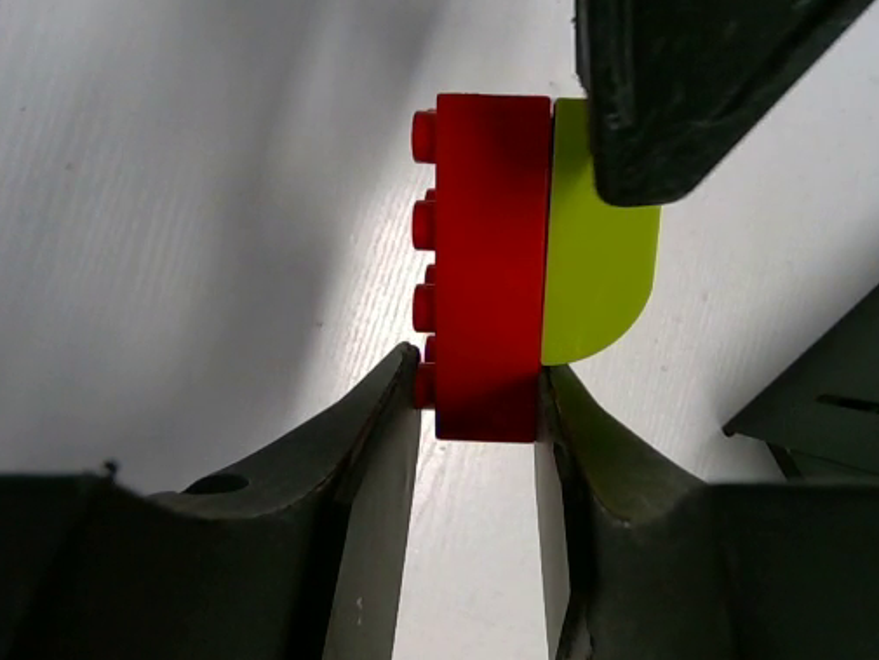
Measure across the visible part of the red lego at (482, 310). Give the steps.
Physical size ≈ 6.2 cm
Edges: (482, 96), (482, 439)
Size in the image = 439 - 96 = 343 px
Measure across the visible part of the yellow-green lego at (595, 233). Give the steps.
Physical size ≈ 1.9 cm
Edges: (549, 231), (657, 237)
Size in the image = √((657 - 549)² + (237 - 231)²) = 108 px
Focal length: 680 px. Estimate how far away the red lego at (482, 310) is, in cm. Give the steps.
Distance = focal length × physical size / size in the image = 680 × 6.2 / 343 = 12.3 cm
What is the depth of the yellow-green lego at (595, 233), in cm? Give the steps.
Distance = focal length × physical size / size in the image = 680 × 1.9 / 108 = 12.0 cm
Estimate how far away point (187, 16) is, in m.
0.25
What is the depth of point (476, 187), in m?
0.12
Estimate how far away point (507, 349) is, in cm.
12.3
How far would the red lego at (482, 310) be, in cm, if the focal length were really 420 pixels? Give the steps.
Distance = focal length × physical size / size in the image = 420 × 6.2 / 343 = 7.6 cm
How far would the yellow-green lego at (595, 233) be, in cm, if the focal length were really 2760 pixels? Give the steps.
Distance = focal length × physical size / size in the image = 2760 × 1.9 / 108 = 48.6 cm
